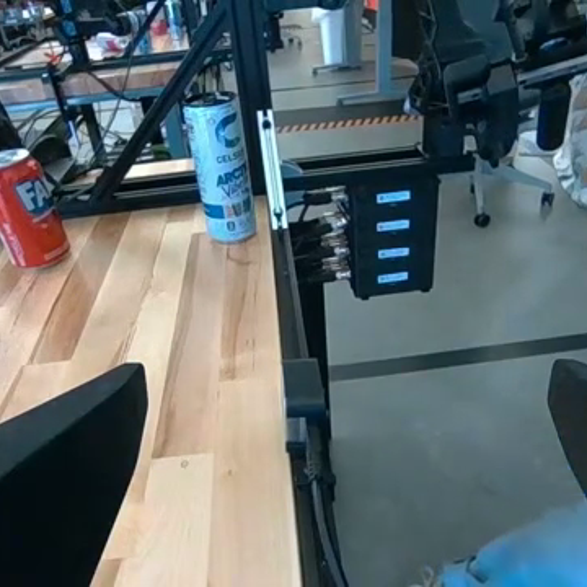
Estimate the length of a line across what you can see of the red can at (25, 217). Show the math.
Actual size ≈ 12.7 cm
Edges: (0, 152), (44, 264)
Size in pixels = √((44 - 0)² + (264 - 152)²) = 120 px
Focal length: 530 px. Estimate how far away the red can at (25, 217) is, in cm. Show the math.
Distance from the camera = focal length · actual size / size in pixels = 530 · 12.7 / 120 = 56.1 cm
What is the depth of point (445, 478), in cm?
133.0
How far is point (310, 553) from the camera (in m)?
0.30
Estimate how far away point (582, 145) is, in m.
2.48
